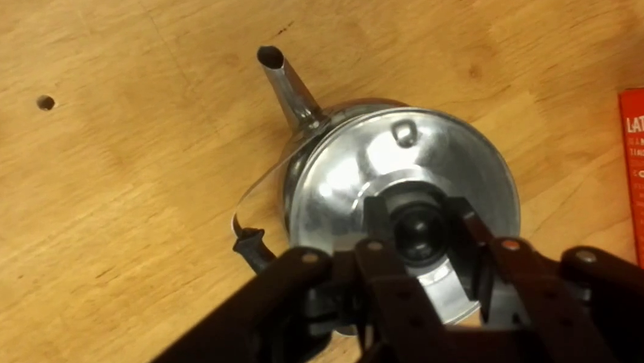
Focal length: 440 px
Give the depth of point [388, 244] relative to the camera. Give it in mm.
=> Roughly 129 millimetres.
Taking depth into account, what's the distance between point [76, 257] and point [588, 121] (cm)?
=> Roughly 38.5 centimetres.
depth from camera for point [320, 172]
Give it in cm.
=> Roughly 17.6 centimetres.
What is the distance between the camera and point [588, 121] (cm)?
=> Roughly 34.5 centimetres.
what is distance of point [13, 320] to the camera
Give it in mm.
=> Roughly 291 millimetres.
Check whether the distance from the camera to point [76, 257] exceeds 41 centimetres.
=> No.
